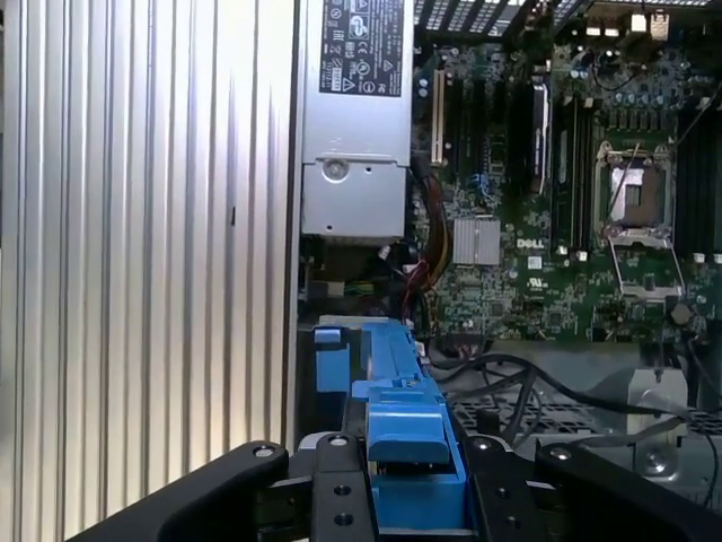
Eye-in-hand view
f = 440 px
> Tell me how far into the scene the blue bracket located at 401,424 sits, measured from the camera. [inches] Answer in a sentence.
The blue bracket located at 401,424 sits about 4.0 in away.
> What's the camera depth reading for the point at 601,294 in inches? Tell me briefly.
Looks like 16.9 in.
> distance camera the point at 598,136
[inches] Answer in a sentence.
Its depth is about 16.7 in.
> The point at 8,311 is how far from the camera in inches? Answer in a sentence.
It's 17.2 in away.
